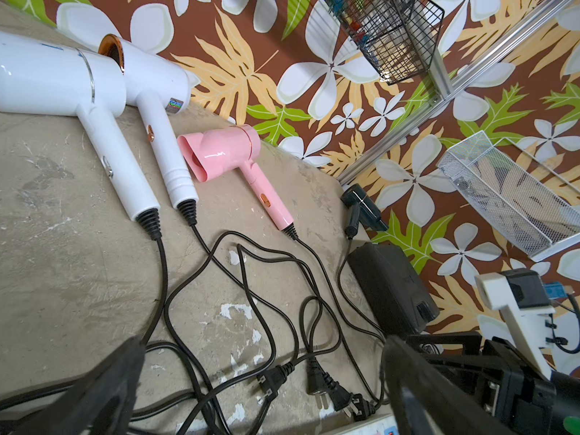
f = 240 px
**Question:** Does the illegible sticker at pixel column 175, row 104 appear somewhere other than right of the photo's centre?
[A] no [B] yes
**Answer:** B

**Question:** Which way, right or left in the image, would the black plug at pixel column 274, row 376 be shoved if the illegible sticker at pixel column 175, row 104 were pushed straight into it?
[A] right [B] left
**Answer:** A

